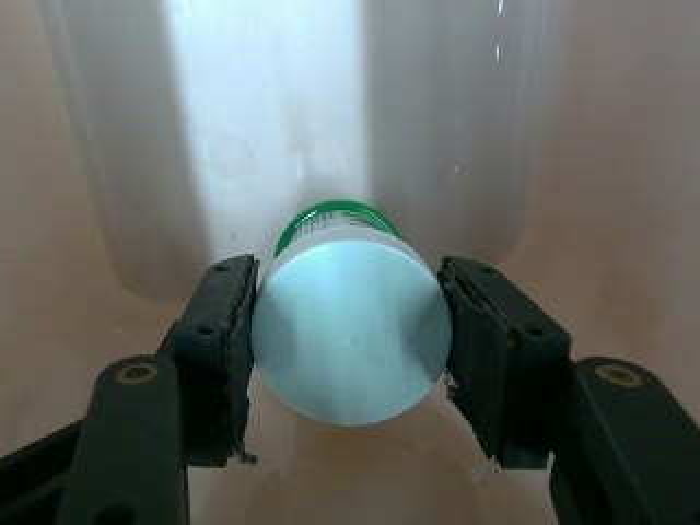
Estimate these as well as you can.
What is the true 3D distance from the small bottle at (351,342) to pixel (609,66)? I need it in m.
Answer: 0.127 meters or so.
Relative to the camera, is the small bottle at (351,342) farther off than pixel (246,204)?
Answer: Nope.
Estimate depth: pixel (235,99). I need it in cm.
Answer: Its depth is about 14.1 centimeters.
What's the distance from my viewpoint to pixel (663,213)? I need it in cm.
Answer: About 17.4 centimeters from the camera.
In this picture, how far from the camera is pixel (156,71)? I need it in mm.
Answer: Approximately 135 millimeters.
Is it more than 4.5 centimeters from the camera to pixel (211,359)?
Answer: Yep.
